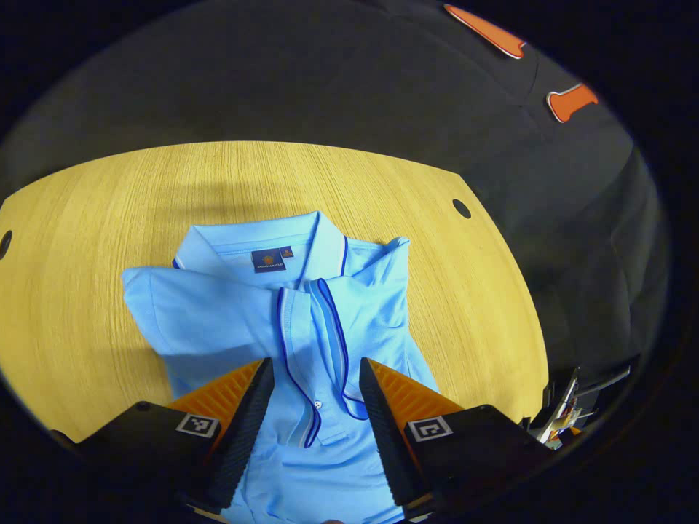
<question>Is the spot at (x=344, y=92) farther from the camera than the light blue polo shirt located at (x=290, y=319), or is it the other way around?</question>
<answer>The spot at (x=344, y=92), it's more distant.</answer>
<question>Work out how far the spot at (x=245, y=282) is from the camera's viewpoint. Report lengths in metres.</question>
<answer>The depth is 0.195 metres.</answer>
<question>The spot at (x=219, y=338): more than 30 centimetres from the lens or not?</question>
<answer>no</answer>
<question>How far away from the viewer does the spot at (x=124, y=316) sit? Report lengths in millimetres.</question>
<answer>124 millimetres, roughly.</answer>
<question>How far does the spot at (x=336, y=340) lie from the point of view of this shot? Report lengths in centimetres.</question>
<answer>Looks like 18.6 centimetres.</answer>
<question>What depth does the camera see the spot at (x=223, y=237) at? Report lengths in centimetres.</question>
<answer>I'd say 20.3 centimetres.</answer>
